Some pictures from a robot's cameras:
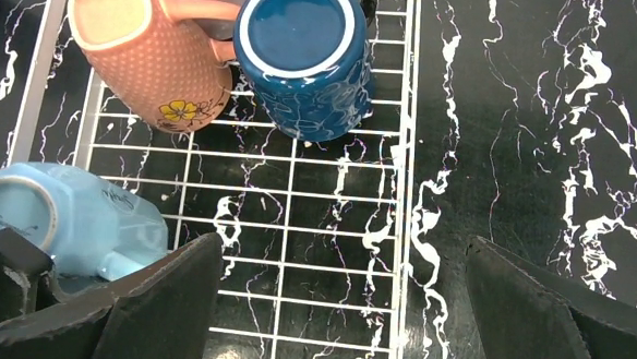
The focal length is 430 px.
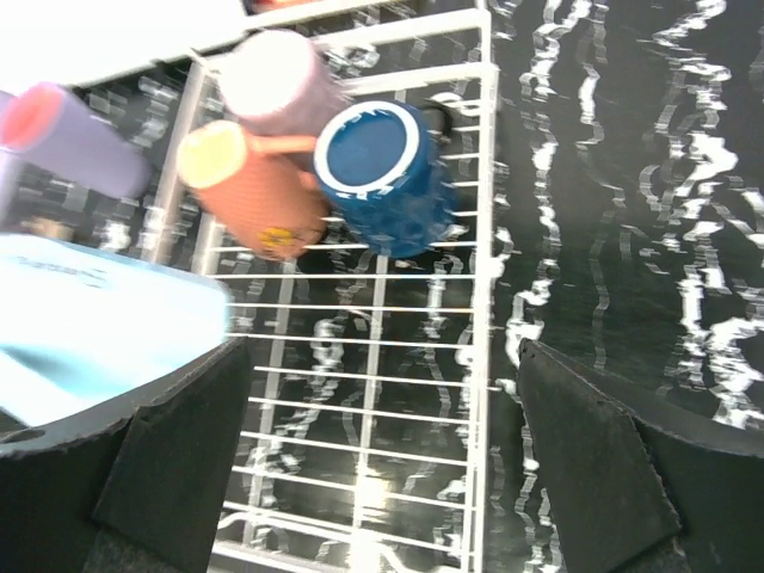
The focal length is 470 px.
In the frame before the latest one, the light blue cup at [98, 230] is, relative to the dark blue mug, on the left.
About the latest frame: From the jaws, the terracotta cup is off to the left as seen in the photo.
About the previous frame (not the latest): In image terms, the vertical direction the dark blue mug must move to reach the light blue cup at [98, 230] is down.
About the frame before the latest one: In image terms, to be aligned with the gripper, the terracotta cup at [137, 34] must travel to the right.
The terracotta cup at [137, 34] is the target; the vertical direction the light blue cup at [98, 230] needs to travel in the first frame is up.
